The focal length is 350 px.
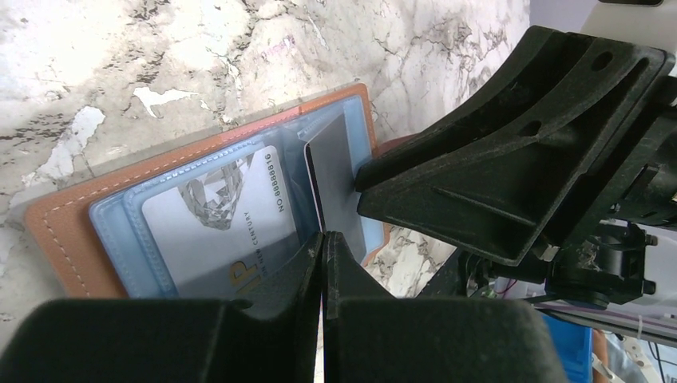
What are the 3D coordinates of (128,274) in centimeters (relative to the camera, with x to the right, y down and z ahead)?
(-6.1, 2.3, 9.8)

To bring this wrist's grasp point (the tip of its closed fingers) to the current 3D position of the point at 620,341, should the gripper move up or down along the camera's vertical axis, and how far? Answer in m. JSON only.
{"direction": "down", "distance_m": 0.508}

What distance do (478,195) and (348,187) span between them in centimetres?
6.3

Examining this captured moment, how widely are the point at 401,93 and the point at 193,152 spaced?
0.16 metres

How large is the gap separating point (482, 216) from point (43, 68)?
170 mm

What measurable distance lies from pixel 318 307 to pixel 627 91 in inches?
5.38

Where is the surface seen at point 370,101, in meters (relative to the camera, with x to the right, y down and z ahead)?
(0.017, -0.057, 0.208)

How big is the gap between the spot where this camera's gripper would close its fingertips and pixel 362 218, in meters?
0.05

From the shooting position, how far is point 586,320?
2.128 ft

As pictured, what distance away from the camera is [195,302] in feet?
0.11

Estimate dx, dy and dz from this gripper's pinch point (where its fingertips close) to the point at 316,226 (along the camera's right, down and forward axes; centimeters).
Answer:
(-0.5, -0.4, 1.4)

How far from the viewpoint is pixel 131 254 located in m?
0.10

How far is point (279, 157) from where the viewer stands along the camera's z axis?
0.14 m

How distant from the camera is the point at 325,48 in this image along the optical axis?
6.79 inches

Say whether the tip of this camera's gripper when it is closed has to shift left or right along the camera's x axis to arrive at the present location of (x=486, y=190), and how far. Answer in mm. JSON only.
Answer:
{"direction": "right", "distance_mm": 74}

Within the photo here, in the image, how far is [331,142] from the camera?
164 millimetres

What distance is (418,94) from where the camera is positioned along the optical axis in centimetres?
25.9

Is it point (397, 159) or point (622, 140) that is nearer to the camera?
point (622, 140)

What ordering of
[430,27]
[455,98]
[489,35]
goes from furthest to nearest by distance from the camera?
[489,35] → [455,98] → [430,27]

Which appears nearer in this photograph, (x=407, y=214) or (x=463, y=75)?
(x=407, y=214)

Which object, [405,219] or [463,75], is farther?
[463,75]

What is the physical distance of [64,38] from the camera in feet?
0.30

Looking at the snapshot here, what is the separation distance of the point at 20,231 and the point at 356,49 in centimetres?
16.6

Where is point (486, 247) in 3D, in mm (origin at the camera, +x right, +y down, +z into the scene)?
(70, 25, 166)

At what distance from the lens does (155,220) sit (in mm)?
103

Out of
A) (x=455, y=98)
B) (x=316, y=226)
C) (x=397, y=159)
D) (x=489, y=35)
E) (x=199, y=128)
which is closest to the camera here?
(x=199, y=128)

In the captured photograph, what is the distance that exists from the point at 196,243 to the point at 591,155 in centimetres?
15.2
